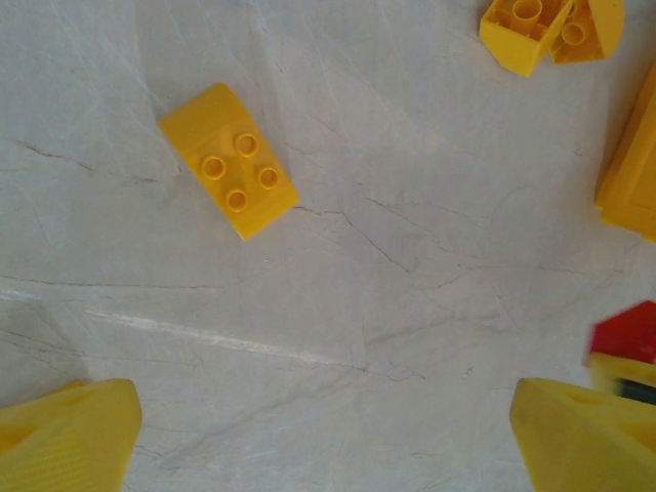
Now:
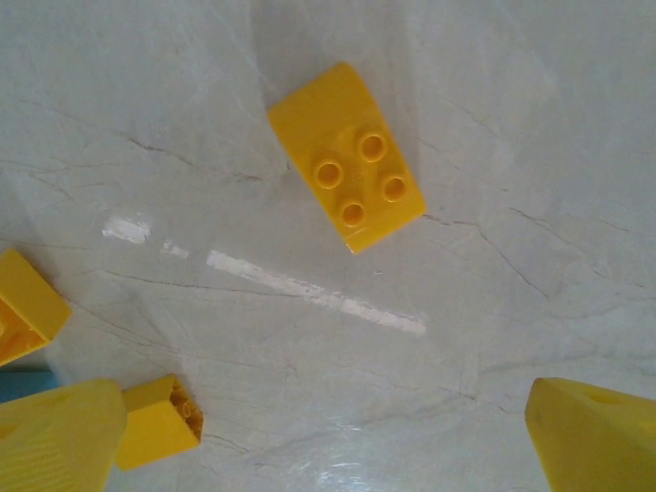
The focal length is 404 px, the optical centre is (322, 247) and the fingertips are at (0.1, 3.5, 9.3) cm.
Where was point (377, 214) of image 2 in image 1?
[258, 200]
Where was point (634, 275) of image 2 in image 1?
[468, 248]
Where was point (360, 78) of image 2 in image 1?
[234, 95]
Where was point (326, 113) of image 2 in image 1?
[208, 120]
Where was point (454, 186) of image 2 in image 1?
[320, 181]
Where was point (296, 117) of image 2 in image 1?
[183, 124]
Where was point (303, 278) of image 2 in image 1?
[201, 268]
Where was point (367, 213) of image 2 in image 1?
[249, 199]
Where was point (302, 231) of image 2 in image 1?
[196, 225]
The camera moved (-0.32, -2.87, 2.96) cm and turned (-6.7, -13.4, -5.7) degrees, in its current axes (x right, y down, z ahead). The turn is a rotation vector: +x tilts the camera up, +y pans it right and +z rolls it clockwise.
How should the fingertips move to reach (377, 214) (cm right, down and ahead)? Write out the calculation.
Same point in image 1: (258, 200)
Lens distortion: small
With the camera's turn undone = (258, 200) rotated by (6.7, 13.4, 5.7) degrees = (360, 150)
Disparity in y = 150 - 214 = -64 px
Pixels from centre = 150 - 247 = -97 px
Depth = (focal length * move down - pixels from centre * move ahead) / disparity = (404 * (-2.87) - (-97) * 2.96) / (-64) = (-1159.48 - (-287.12)) / (-64) = -872.36 / (-64) = 13.6 cm
Right of the camera = (x - centre x) * depth / focal length = (377 - 322) * 13.6 / 404 = 1.9 cm
Down from the camera = (y - centre y) * depth / focal length = (214 - 247) * 13.6 / 404 = -1.1 cm
From the fingertips = (right, down, depth) - fingertips = (1.9, -1.1, 13.6) - (0.1, 3.5, 9.3) = (1.8, -4.6, 4.3) cm
Would the fingertips close on that exact spot? no
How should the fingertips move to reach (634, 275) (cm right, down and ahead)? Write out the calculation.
Same point in image 1: (468, 248)
Lens distortion: small
With the camera's turn undone = (468, 248) rotated by (6.7, 13.4, 5.7) degrees = (590, 219)
Disparity in y = 219 - 275 = -56 px
Pixels from centre = 219 - 247 = -28 px
Depth = (focal length * move down - pixels from centre * move ahead) / disparity = (404 * (-2.87) - (-28) * 2.96) / (-56) = (-1159.48 - (-82.88)) / (-56) = -1076.6 / (-56) = 19.2 cm
Right of the camera: about 15.1 cm
Down from the camera: about 1.4 cm
From the fingertips = (right, down, depth) - fingertips = (15.1, 1.4, 19.2) - (0.1, 3.5, 9.3) = (15.0, -2.1, 9.9) cm
Would the fingertips close on that exact spot? no
